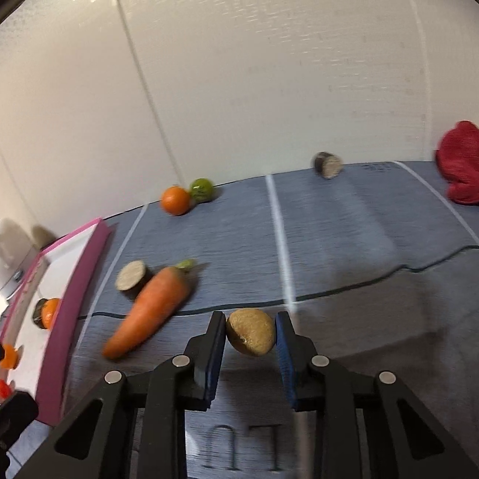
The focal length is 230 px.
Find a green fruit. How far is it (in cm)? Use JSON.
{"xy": [201, 189], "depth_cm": 27.0}
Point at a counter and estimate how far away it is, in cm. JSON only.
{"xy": [364, 238], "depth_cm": 17.6}
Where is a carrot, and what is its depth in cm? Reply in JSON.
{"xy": [147, 309], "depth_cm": 14.9}
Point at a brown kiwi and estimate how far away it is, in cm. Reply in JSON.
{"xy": [251, 331], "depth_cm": 10.8}
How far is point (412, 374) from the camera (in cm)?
9.2
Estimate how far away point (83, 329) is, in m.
0.175
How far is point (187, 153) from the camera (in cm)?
28.1
